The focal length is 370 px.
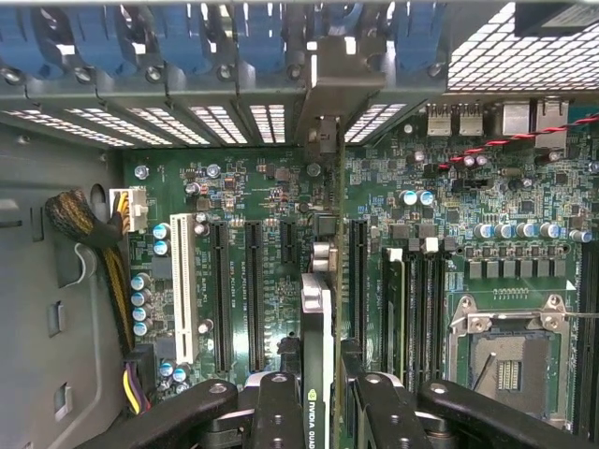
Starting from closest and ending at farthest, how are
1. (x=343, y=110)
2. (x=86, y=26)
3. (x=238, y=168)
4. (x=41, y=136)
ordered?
(x=86, y=26) → (x=343, y=110) → (x=41, y=136) → (x=238, y=168)

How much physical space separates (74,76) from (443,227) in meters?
0.196

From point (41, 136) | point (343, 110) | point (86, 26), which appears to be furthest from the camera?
point (41, 136)

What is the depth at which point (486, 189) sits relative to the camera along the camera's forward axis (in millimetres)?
220

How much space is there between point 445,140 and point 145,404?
0.219 meters

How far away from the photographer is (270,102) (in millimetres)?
119

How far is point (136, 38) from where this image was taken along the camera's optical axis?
0.100 m

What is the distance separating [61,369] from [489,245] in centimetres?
23.7

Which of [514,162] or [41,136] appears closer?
[41,136]

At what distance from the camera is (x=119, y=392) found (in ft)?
0.706

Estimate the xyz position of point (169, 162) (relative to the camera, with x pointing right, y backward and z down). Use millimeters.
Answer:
(-75, -215, -39)

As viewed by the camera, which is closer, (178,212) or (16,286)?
(16,286)

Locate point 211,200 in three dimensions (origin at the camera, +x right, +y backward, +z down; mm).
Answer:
(-51, -217, -17)

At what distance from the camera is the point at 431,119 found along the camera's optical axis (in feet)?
0.657

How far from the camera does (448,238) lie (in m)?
0.212

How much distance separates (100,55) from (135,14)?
14 millimetres

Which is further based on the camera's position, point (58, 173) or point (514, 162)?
point (514, 162)

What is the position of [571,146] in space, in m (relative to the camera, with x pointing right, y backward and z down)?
(0.165, -0.220, -0.050)

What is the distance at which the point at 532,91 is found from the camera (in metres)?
0.180

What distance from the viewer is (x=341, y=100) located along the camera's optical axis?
119 mm

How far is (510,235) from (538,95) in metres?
0.080

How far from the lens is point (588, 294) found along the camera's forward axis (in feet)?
0.740
